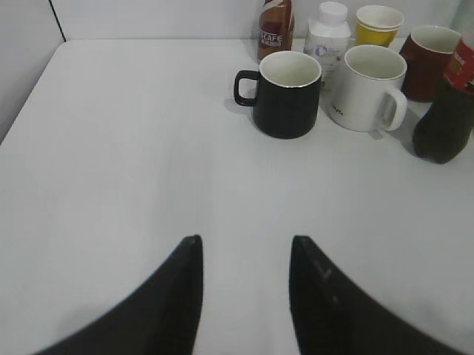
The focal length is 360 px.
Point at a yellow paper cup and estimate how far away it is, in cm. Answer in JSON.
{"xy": [378, 24], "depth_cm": 58.8}
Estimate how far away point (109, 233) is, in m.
0.392
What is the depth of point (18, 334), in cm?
32.1
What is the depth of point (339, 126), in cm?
51.5
